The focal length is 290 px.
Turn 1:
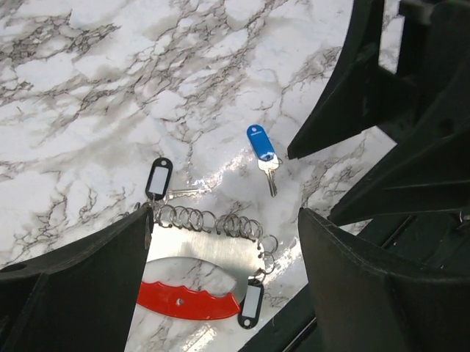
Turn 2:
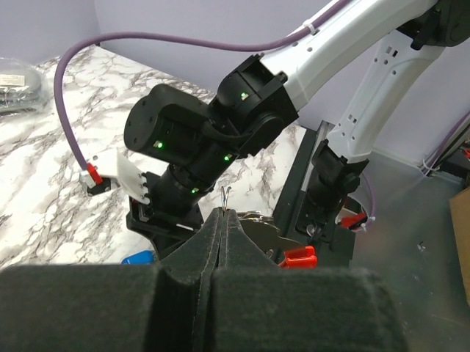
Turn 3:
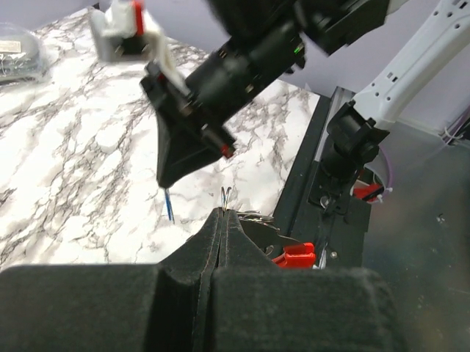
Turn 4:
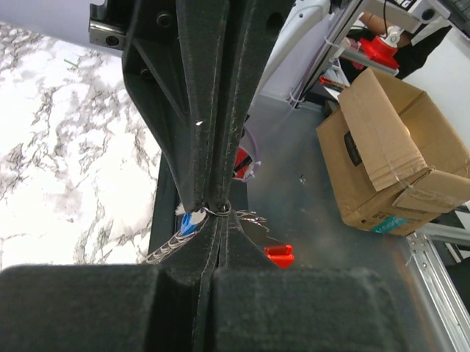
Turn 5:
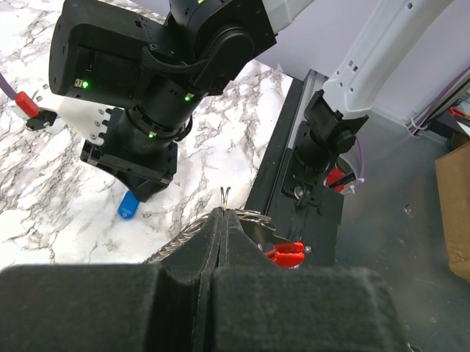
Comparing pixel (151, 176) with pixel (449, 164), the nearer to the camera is pixel (151, 176).
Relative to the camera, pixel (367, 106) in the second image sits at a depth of 0.411 metres.
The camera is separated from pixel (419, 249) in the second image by 0.564 metres.
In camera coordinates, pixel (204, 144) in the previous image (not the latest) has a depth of 0.117 metres.
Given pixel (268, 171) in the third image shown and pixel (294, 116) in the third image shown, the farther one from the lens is pixel (294, 116) in the third image shown.
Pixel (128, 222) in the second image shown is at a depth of 0.332 metres.
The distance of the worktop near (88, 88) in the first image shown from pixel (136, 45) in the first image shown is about 0.080 metres.
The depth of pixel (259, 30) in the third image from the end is 0.234 metres.
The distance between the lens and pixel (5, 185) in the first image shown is 0.275 metres.
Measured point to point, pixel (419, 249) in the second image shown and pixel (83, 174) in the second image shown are 0.604 metres apart.
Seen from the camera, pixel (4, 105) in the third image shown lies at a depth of 0.534 metres.
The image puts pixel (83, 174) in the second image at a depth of 0.306 metres.
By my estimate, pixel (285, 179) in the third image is 0.543 metres from the camera.
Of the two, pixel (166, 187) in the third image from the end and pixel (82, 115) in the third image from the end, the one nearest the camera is pixel (166, 187) in the third image from the end.
